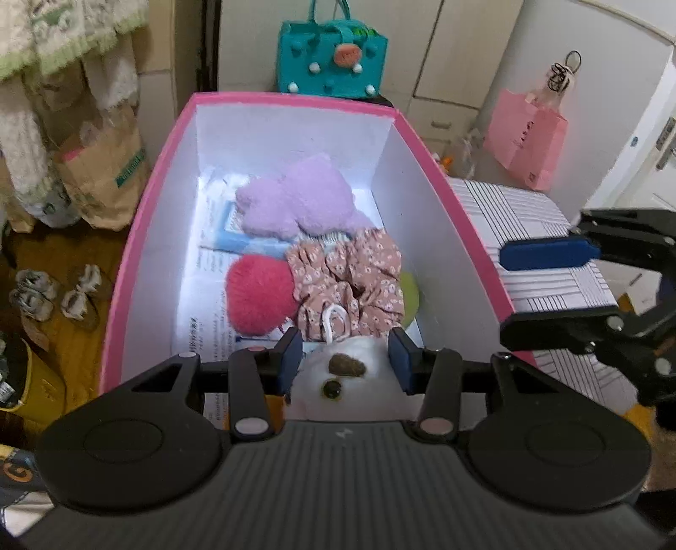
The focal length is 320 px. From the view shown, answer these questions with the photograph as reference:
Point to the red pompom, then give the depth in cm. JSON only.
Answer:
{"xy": [260, 294], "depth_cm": 21.8}

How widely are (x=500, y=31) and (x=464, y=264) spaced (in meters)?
1.219

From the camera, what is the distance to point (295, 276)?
230mm

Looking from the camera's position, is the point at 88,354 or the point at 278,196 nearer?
the point at 278,196

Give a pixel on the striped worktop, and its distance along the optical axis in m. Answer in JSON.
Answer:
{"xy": [521, 211], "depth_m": 0.439}

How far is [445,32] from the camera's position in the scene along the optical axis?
0.852 metres

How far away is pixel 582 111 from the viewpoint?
67.8 centimetres

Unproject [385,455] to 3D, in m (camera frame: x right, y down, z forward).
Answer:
(0.008, 0.036, 0.050)

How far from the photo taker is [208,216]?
11.60 inches

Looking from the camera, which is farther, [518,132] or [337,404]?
[518,132]

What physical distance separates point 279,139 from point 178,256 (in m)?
0.154

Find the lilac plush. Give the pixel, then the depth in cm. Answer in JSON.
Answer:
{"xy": [296, 199], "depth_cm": 26.4}

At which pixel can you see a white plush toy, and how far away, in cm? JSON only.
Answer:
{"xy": [351, 377], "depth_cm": 13.2}

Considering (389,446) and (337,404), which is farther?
(337,404)

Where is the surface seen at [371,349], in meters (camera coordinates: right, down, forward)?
(0.015, 0.042, 0.149)

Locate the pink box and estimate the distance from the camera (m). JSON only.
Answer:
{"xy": [127, 271], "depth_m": 0.128}

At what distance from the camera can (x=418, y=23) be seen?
81.6cm

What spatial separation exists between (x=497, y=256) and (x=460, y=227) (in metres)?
0.184

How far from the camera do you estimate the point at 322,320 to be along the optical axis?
21.2cm

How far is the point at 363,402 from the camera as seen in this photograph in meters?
0.126

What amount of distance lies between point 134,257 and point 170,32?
1057mm

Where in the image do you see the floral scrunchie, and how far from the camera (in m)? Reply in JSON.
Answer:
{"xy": [351, 284], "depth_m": 0.228}

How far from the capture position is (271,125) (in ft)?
0.939
